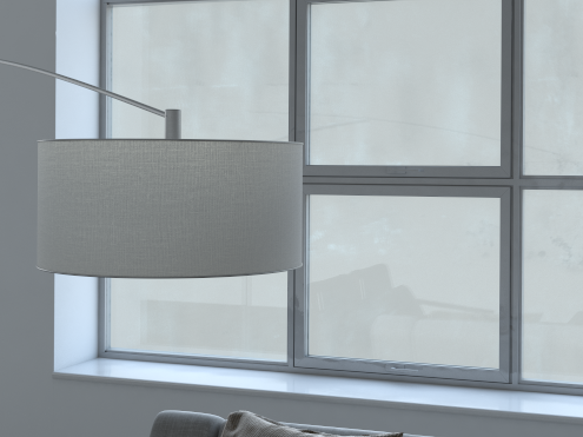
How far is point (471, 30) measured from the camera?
63.7ft

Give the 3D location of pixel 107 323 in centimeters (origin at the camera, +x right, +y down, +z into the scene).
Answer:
(-193, 110, 1113)

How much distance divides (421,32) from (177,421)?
1659 cm

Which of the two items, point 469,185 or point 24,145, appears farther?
point 24,145

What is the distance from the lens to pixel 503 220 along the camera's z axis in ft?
12.8

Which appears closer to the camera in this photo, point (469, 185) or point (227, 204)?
point (227, 204)

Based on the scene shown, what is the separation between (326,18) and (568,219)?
20.0 ft

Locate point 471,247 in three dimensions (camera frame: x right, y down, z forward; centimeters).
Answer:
(327, 53, 1885)

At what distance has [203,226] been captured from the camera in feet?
5.03

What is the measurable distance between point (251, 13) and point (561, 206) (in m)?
7.01

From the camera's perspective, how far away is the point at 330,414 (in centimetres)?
386

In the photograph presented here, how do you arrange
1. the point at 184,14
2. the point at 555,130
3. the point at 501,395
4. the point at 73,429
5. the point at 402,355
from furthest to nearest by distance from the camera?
the point at 555,130 → the point at 402,355 → the point at 184,14 → the point at 73,429 → the point at 501,395

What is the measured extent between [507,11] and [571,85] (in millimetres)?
16389

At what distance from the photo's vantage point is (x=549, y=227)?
18725mm

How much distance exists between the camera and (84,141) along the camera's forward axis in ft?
5.08

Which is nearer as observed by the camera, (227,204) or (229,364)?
(227,204)

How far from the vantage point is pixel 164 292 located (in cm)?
1573

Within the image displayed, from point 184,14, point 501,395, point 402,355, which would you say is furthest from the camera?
point 402,355

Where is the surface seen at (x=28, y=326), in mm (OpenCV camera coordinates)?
(-1072, 441, 4344)

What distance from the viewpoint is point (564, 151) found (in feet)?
63.5

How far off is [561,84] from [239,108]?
19.8 ft

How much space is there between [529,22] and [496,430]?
54.7ft

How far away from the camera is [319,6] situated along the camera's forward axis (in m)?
17.8
